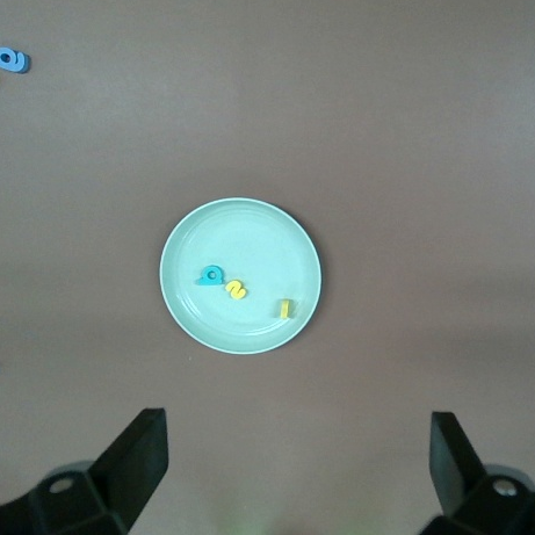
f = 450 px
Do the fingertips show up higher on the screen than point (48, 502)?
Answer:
Yes.
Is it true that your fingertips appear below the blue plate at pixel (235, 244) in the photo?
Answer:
Yes.
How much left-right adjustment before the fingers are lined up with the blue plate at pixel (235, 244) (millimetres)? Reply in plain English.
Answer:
Compared with the fingertips, the blue plate at pixel (235, 244) sits off to the side by 108 millimetres left.
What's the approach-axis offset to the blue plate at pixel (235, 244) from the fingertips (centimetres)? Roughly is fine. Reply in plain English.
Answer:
Projected onto the approach axis, the distance from the fingertips to the blue plate at pixel (235, 244) comes to 41 centimetres.
